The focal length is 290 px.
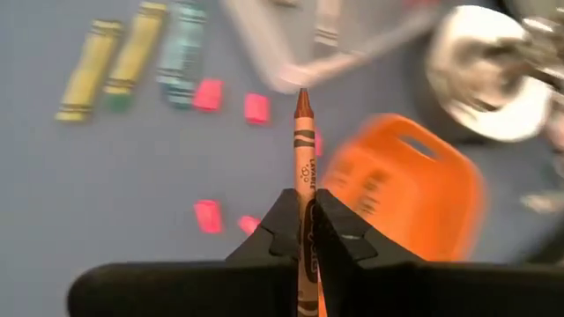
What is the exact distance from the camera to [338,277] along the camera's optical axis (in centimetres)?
7.3

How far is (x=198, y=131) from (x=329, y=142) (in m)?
0.107

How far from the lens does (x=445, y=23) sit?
0.245 meters

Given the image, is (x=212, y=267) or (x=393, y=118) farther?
(x=393, y=118)

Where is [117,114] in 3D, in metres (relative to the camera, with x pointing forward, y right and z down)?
(0.208, -0.119, -0.030)

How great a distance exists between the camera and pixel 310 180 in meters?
0.100

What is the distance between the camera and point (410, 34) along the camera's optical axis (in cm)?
27.9

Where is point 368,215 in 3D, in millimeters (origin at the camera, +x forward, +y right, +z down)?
(241, 73, 49)

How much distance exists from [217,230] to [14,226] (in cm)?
12.9

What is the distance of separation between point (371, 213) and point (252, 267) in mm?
223

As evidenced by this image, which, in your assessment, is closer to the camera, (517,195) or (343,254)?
(343,254)

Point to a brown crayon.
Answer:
[304, 167]

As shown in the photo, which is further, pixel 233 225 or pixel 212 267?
pixel 233 225

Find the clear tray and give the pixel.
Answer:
(291, 62)

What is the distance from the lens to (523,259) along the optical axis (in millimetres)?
283

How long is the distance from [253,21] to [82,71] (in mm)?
135

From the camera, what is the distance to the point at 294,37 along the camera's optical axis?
0.249 meters

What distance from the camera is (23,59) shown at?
19.7 cm

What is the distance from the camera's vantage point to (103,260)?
0.638ft
